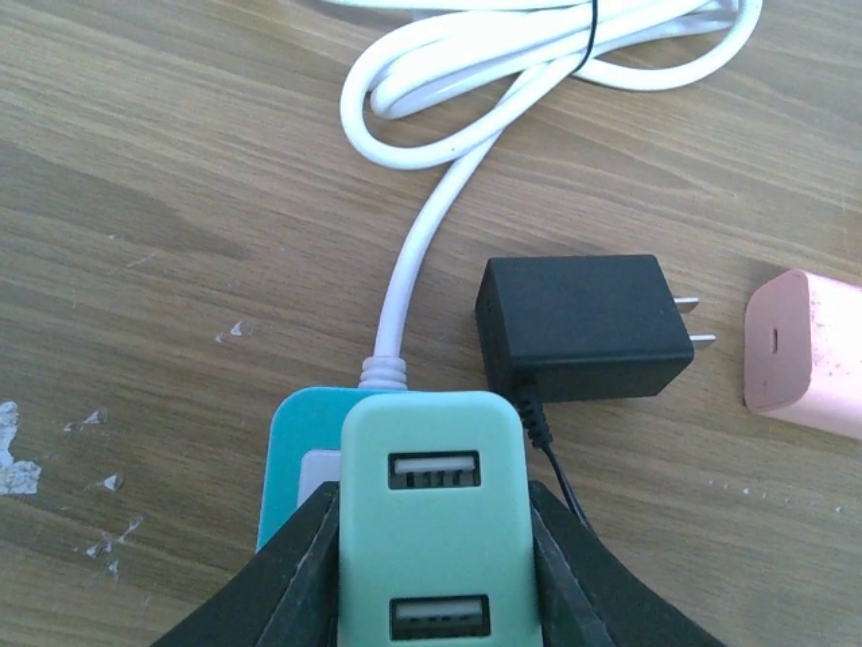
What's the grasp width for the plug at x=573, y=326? About 53 mm, judging by the image.
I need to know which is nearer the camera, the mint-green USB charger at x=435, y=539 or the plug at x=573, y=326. The mint-green USB charger.
